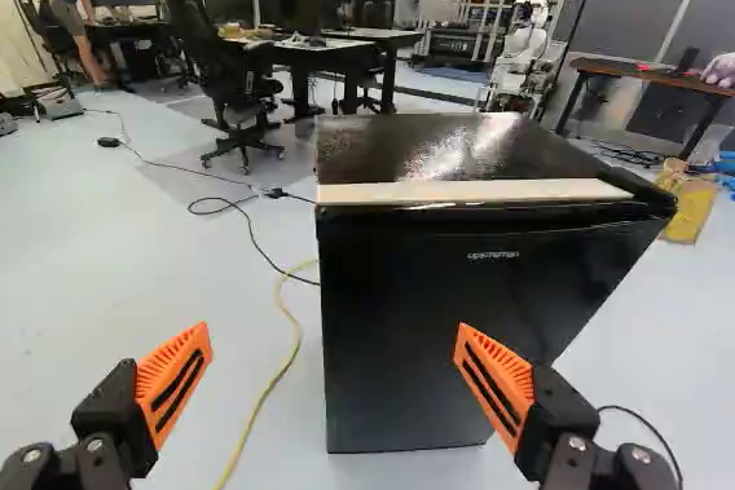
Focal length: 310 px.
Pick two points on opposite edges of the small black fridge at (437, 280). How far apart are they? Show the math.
Actual span ≈ 44.9 cm
Endpoints: (321, 286), (628, 271)
Apparent span = sqrt((628 - 321)^2 + (286 - 271)^2) = 307 px
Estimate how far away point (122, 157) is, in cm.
260.5
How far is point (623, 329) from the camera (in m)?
1.23
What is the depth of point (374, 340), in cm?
52.7
